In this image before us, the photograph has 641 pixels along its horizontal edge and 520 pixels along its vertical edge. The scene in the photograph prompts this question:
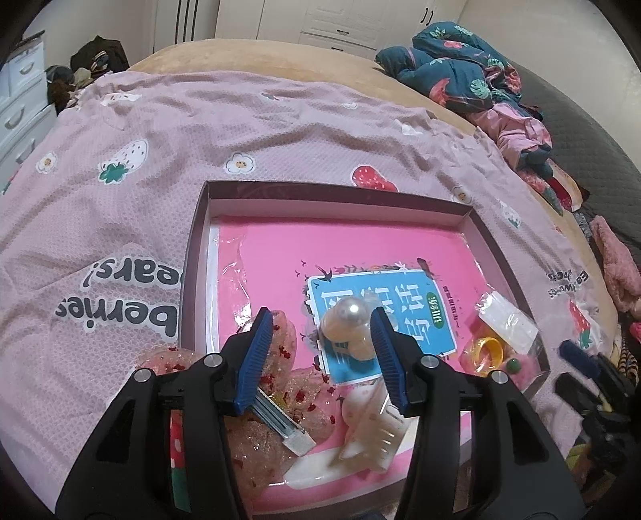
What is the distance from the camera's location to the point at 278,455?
8.4cm

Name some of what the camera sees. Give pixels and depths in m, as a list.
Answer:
- glittery pink bow clip (281, 400): 0.096 m
- shallow box (192, 276): 0.137 m

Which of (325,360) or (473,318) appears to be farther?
(473,318)

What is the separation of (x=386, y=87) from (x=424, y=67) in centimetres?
35.1

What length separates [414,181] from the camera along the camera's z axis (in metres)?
0.317

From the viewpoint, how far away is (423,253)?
0.797 ft

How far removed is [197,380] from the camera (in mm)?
63

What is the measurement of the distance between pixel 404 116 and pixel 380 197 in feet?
1.117

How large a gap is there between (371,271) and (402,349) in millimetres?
126

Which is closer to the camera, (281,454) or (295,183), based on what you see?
(281,454)

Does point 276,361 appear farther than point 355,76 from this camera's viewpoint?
No

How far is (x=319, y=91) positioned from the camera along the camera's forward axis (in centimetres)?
41.1

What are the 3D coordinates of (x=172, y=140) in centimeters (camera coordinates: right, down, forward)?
(-15.9, -12.3, 20.9)

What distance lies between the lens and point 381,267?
0.214 metres

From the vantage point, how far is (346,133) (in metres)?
0.302

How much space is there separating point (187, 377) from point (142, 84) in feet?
1.861

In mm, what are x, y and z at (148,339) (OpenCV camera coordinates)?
(-113, 55, 125)

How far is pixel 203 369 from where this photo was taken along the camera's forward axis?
0.225 ft
